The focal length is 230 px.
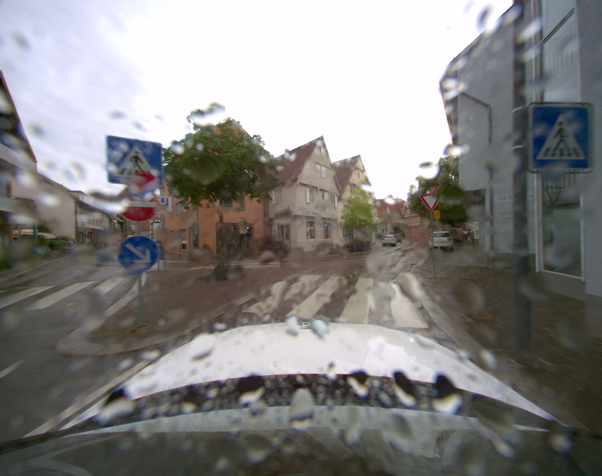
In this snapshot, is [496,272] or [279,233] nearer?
[496,272]

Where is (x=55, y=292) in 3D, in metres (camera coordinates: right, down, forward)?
(-7.67, 1.70, 6.92)

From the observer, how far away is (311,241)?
22.2 m

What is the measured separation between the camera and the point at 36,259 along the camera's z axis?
15.5 m

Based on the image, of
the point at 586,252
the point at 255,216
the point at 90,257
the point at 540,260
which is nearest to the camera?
the point at 90,257

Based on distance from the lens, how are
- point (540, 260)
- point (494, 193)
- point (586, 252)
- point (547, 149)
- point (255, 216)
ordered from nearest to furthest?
point (547, 149) < point (586, 252) < point (540, 260) < point (494, 193) < point (255, 216)

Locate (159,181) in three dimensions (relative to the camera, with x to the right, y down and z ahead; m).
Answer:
(-2.51, -0.94, 3.88)

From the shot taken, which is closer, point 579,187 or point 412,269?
point 579,187

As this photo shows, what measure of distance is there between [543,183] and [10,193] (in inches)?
1322

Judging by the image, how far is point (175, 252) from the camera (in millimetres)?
3927

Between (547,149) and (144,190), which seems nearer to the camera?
(547,149)

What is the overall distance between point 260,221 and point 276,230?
1.97 m

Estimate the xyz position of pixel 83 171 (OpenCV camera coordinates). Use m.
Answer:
(-3.35, -0.97, 3.40)

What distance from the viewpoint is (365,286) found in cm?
708

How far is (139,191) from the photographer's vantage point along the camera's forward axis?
375 cm

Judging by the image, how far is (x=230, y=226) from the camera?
20.7 metres

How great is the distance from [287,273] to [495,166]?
7.51 m

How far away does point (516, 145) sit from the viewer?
9.19ft

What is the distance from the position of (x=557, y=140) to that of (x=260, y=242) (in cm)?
2119

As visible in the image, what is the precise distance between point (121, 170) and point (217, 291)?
3.68 metres

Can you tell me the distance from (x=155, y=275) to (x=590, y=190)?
1286 cm

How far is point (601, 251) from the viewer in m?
3.48

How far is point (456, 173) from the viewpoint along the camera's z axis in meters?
8.34
